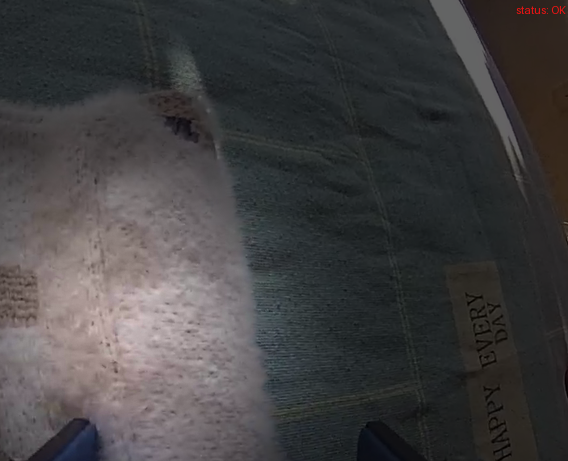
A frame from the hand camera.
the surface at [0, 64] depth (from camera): 25.4 cm
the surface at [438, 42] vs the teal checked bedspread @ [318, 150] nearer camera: The teal checked bedspread @ [318, 150]
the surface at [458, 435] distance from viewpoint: 35.8 cm
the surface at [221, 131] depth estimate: 32.2 cm
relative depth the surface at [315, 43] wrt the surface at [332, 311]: 9.3 cm
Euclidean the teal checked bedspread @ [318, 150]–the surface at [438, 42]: 26.3 cm
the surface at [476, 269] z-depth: 43.7 cm
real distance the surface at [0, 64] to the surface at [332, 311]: 21.4 cm
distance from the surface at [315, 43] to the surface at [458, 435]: 28.6 cm
